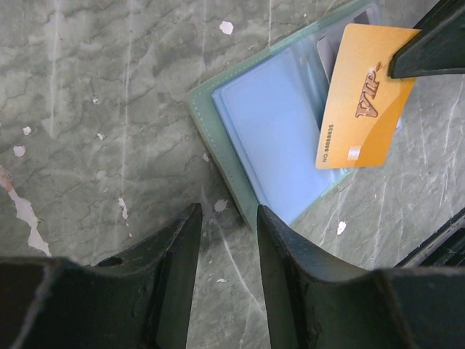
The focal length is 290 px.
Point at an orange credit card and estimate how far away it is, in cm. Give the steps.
Pixel: (365, 102)
Edge pixels: (355, 167), (384, 26)
Apparent span = sqrt((384 - 355)**2 + (167 - 26)**2) = 144 px
Physical span ~ 8.4 cm
Depth = focal length * physical span / apparent span = 290 * 8.4 / 144 = 16.9 cm
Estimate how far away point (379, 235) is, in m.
0.242
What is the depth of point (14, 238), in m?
0.117
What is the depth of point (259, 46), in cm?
15.9
